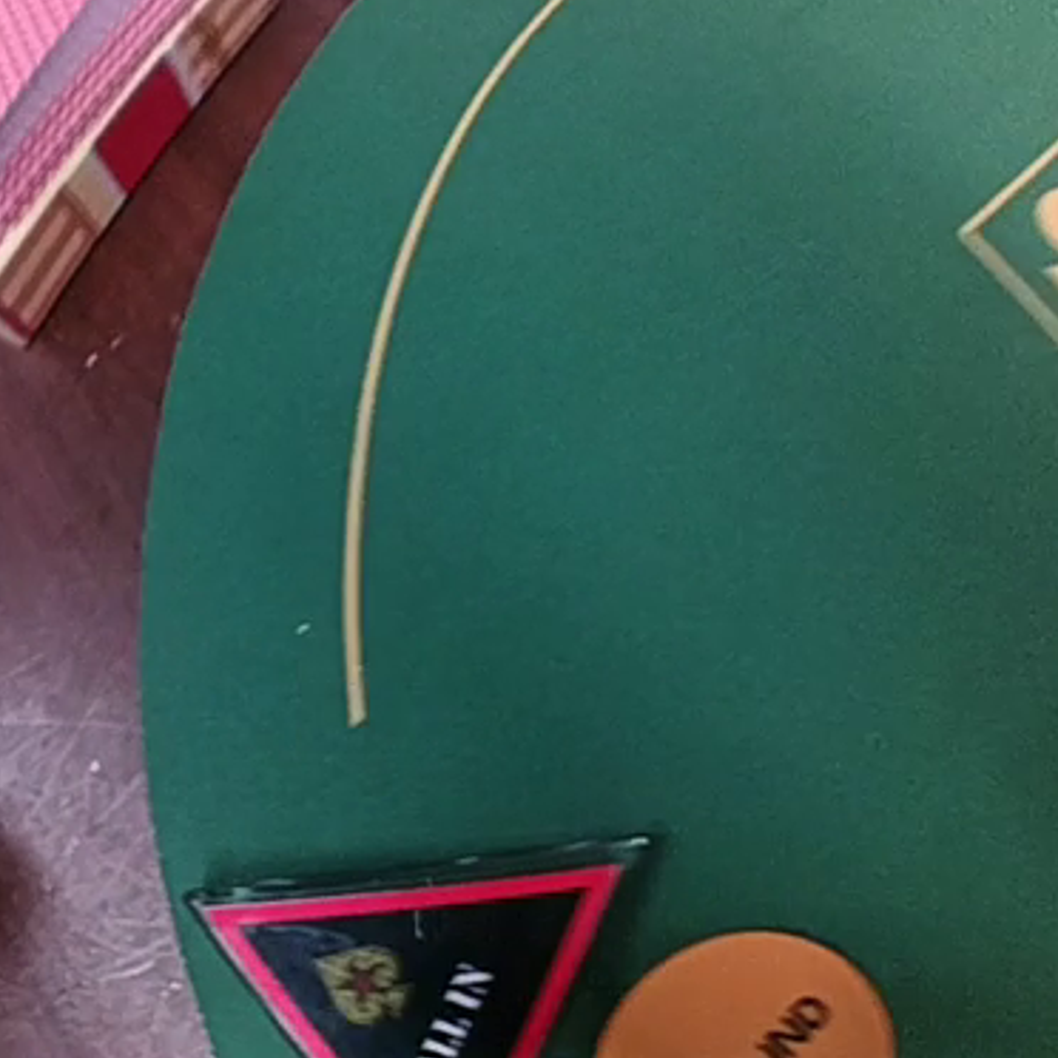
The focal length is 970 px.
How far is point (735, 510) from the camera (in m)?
0.150
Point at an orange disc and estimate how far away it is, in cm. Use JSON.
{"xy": [763, 1019], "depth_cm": 13.7}
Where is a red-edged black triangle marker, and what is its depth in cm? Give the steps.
Pixel: (416, 979)
Edges: (251, 888), (547, 1033)
Apparent size = sqrt((547 - 251)^2 + (1033 - 888)^2) = 330 px
Physical size: about 5.1 cm
Distance from the camera = focal length * physical size / apparent size = 970 * 5.1 / 330 = 15.0 cm
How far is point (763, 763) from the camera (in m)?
0.145
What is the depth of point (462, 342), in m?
0.157
